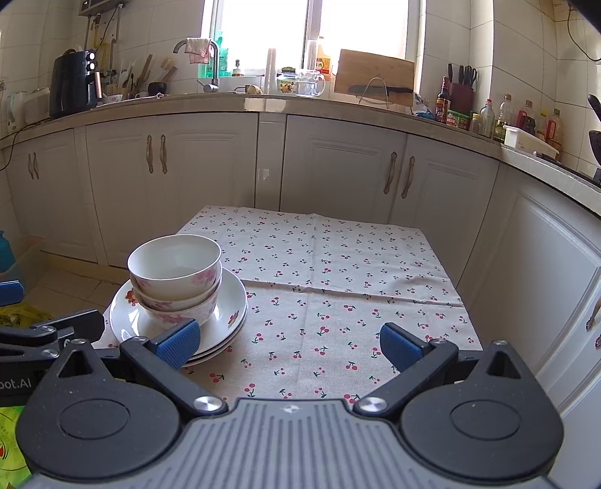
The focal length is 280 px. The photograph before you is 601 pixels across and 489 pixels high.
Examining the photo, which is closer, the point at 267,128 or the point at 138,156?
the point at 267,128

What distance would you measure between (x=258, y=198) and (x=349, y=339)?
652 mm

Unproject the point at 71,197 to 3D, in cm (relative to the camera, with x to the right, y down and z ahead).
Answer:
(-106.0, -29.0, 100.3)

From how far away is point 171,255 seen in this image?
1.193 feet

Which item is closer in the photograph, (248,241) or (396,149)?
(248,241)

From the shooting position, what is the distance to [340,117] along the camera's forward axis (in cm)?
68.8

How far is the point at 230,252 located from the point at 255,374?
0.27m

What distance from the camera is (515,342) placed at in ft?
1.77

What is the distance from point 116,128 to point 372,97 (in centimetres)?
102.6

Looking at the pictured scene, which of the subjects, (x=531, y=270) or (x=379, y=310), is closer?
(x=379, y=310)

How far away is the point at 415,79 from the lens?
3.224 ft

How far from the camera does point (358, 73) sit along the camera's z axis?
0.97 metres

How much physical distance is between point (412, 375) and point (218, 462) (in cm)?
5.4

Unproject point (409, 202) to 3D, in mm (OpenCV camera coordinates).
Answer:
(369, -177, 819)

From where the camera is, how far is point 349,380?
0.964ft

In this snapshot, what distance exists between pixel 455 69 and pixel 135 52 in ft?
5.30

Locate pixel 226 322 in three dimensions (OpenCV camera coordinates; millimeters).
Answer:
(-83, 82, 340)

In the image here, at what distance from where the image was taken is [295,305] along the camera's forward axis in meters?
0.40

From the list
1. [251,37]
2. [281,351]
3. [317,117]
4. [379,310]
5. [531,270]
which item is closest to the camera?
[281,351]

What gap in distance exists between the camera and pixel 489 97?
0.76 metres

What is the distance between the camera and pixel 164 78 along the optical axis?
1.11 m

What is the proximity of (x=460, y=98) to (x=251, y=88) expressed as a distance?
34.99 inches

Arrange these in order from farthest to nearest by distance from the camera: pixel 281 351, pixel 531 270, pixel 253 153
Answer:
pixel 253 153 > pixel 531 270 > pixel 281 351
